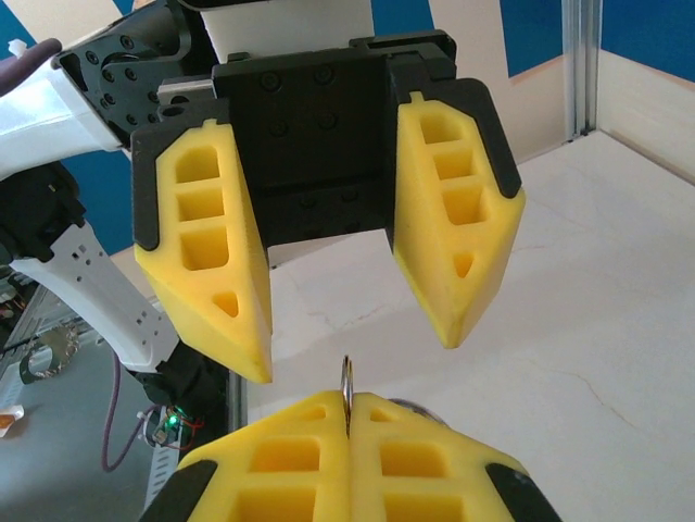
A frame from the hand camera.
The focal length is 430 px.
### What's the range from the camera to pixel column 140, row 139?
Maybe 11.1 cm.

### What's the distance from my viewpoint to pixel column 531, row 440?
The camera is 44.2 cm from pixel column 531, row 440.

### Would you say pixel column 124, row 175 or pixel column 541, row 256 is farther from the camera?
It would be pixel column 124, row 175.

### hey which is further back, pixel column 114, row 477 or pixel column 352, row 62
Pixel column 114, row 477 is further.

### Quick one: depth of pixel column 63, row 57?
About 21.5 cm from the camera.

